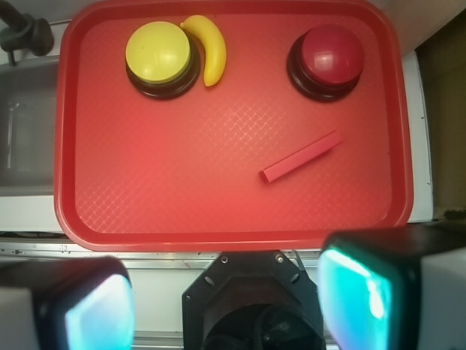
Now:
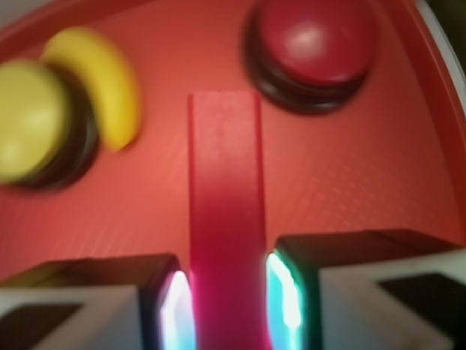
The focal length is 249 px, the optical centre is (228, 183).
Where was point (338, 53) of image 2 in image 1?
[340, 71]
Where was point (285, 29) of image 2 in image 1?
[316, 50]
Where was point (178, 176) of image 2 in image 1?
[233, 114]
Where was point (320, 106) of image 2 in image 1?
[324, 98]
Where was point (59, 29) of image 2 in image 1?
[187, 10]
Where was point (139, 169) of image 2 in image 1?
[212, 103]
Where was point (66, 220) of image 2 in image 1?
[161, 119]
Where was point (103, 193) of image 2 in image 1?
[188, 110]
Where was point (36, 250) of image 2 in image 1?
[136, 131]
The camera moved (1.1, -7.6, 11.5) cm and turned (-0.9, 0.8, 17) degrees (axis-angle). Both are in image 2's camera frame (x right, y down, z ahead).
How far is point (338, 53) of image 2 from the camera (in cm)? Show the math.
Match in image 1: (340, 71)
Lens distortion: too large to triangulate
Estimated depth: about 13.5 cm
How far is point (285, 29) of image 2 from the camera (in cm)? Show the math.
Match in image 1: (316, 50)
Lens distortion: too large to triangulate
Estimated depth: about 13.4 cm
